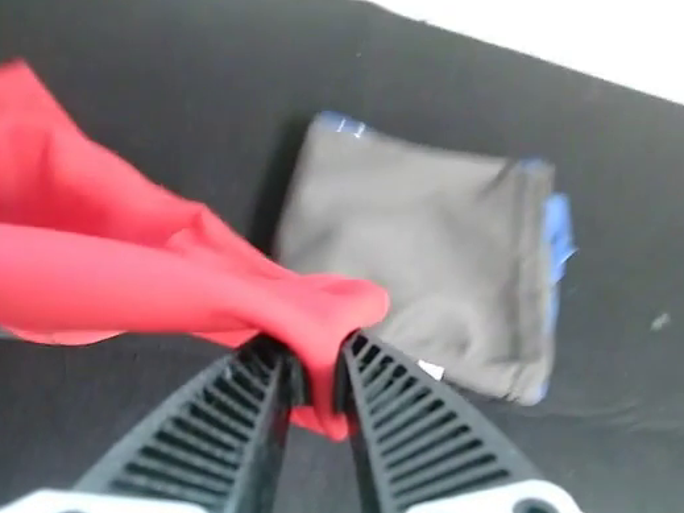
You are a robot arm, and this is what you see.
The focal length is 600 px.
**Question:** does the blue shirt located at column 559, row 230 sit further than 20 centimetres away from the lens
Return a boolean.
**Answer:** true

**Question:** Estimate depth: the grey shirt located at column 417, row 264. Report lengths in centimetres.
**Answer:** 37.1 centimetres

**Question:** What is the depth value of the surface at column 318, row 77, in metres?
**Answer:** 0.434 metres

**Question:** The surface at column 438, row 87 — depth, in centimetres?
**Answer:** 46.2 centimetres

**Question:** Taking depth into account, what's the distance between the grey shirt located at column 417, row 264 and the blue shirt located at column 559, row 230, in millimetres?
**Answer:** 123 millimetres

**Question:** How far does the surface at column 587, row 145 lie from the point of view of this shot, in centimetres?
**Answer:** 48.4 centimetres

